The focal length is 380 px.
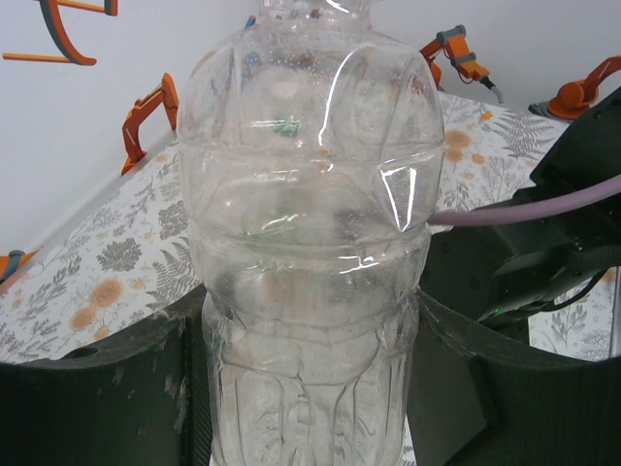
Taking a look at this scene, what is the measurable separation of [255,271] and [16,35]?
55.5 centimetres

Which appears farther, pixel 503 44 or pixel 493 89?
pixel 493 89

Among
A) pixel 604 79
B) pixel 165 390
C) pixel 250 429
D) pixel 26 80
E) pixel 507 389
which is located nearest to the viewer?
pixel 507 389

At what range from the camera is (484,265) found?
0.201 metres

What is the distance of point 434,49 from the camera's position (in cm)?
74.6

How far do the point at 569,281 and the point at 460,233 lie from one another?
0.078 metres

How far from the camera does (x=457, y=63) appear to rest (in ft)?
2.443

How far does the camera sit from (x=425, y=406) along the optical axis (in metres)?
0.100

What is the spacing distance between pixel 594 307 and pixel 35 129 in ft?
2.479

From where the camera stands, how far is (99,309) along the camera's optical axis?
487 millimetres

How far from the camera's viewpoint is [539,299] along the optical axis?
239 mm

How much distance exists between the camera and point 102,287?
1.660 ft

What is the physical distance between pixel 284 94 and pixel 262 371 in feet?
0.233

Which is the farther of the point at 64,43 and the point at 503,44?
the point at 503,44

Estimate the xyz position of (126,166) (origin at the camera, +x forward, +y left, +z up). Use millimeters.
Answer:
(667, 318, 119)

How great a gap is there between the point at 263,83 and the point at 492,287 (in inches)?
6.63

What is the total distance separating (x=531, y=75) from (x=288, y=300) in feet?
2.605

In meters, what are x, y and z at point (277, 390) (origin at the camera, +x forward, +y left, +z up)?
(0.102, 0.008, -0.042)

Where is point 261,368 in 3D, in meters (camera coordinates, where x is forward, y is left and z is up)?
(0.101, 0.012, -0.036)

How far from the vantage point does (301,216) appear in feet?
0.297

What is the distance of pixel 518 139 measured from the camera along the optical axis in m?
0.635

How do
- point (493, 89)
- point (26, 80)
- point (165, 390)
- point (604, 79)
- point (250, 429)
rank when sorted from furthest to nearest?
point (493, 89) > point (604, 79) > point (26, 80) > point (250, 429) > point (165, 390)
